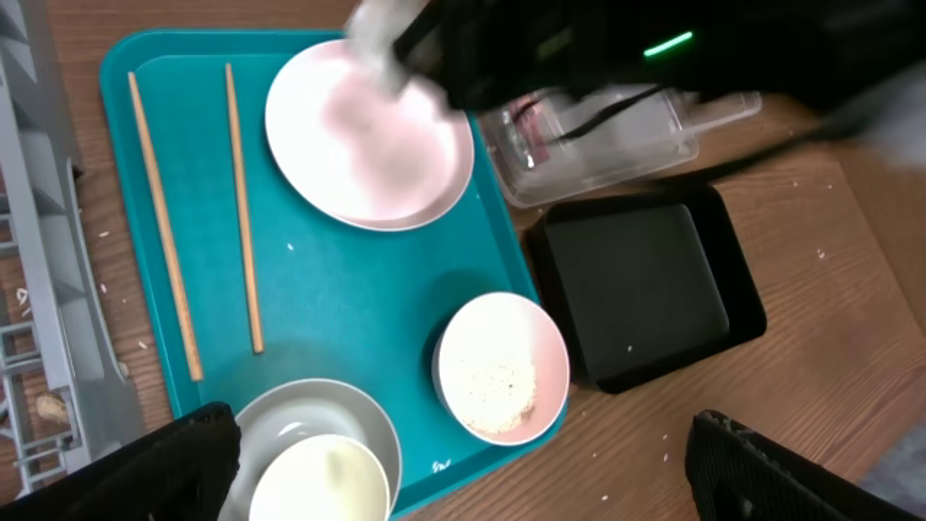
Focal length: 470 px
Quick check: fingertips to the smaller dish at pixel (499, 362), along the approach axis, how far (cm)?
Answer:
26.0 cm.
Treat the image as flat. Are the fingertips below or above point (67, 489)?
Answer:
Above.
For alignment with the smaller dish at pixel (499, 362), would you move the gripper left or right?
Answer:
Right.
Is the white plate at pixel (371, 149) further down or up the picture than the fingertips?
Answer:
Up.
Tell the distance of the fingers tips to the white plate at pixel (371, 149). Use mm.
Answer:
365 mm.
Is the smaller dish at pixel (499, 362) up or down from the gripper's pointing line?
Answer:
Down.
